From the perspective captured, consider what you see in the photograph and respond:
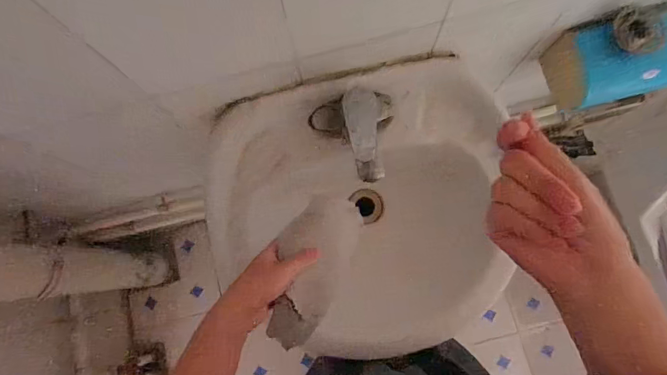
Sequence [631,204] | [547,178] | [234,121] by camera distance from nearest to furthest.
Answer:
[547,178] → [234,121] → [631,204]

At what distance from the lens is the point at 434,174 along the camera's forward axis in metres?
0.67

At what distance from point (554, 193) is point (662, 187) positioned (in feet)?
2.89

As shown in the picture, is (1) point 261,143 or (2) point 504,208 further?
(1) point 261,143

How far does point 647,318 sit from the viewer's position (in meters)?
0.27

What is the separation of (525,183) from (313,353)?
1.463 feet

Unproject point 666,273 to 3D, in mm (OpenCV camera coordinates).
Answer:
(770, 199, 957)

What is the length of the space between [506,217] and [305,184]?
404 millimetres

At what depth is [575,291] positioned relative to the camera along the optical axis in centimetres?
26.9

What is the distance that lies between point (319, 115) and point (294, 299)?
0.30 m

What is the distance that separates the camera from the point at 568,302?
0.27 metres

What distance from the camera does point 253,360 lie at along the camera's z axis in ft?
1.83

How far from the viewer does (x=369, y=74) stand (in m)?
0.62

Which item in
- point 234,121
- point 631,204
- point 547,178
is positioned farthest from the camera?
point 631,204

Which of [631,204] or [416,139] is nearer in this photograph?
[416,139]

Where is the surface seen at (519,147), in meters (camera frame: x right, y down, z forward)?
(0.120, -0.026, 0.267)

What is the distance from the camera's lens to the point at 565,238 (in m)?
0.26

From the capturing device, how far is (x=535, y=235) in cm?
26.7

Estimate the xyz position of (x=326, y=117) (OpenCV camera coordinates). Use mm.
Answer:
(-12, -108, 637)

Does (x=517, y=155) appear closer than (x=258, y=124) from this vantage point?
Yes

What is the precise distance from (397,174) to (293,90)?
0.22 metres

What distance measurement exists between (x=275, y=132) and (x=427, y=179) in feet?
0.84

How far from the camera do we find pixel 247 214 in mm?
632
